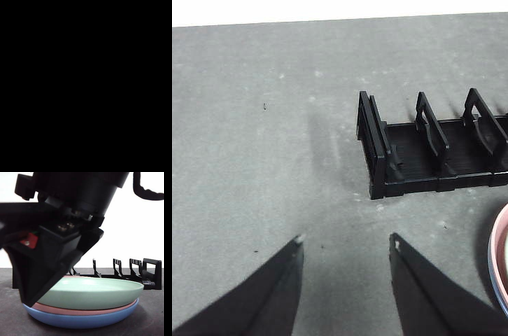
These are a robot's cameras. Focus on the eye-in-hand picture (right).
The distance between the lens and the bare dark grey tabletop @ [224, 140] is 45.8 cm.
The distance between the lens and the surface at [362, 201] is 39.3 cm.
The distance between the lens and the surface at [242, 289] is 8.5 cm.
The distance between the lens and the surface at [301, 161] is 43.4 cm.
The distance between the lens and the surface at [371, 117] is 37.8 cm.
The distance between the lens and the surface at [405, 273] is 9.6 cm.
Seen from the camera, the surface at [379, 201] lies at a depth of 39.3 cm.
